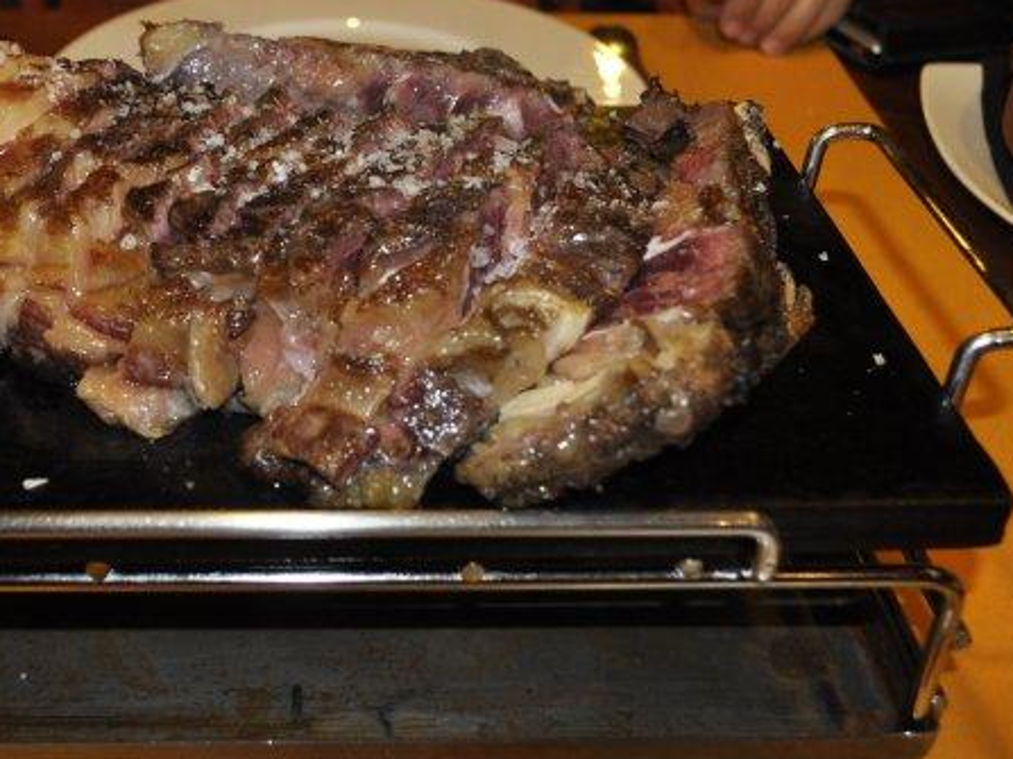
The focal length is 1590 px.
Q1. Report the depth value at the metal serving stand.
A1. Approx. 409 millimeters

